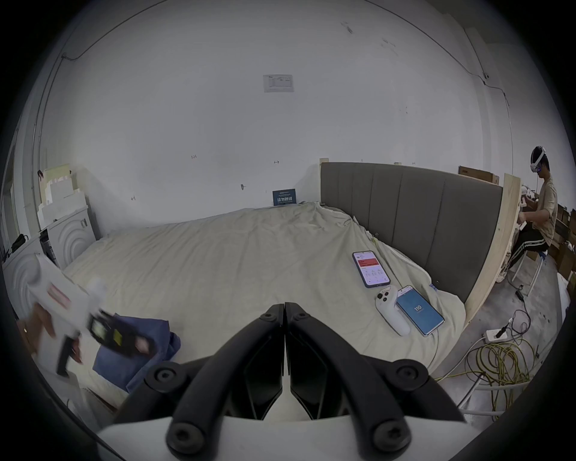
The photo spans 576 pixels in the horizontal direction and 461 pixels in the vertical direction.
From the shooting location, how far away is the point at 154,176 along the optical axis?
102.2cm

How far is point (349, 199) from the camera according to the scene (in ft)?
2.64

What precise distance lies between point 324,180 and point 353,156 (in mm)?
440

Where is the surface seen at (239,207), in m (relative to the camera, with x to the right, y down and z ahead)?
(-0.371, -0.179, 1.257)

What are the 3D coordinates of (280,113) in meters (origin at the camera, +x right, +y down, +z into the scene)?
(-0.053, -0.856, 1.057)

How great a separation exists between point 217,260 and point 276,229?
1.040 feet

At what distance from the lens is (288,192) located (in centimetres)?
128.9

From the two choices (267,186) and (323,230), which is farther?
(267,186)

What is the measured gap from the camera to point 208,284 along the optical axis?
47.3 cm

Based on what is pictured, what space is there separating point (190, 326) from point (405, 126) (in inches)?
83.36

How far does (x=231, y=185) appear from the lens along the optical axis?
1.19 meters

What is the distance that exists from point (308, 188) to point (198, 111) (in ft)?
3.41

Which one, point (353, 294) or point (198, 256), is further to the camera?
point (198, 256)

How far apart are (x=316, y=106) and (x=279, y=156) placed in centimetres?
50.1

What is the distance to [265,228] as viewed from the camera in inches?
32.89

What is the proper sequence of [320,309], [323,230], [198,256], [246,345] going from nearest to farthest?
[246,345]
[320,309]
[198,256]
[323,230]

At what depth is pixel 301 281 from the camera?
47.3 centimetres

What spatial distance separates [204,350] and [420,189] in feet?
2.20

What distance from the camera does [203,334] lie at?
12.33 inches

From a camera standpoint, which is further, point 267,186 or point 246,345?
point 267,186

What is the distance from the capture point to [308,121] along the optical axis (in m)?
1.11

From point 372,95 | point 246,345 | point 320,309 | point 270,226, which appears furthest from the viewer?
point 372,95

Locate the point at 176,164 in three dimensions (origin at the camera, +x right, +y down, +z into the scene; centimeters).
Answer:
(-83.7, -49.8, 103.6)
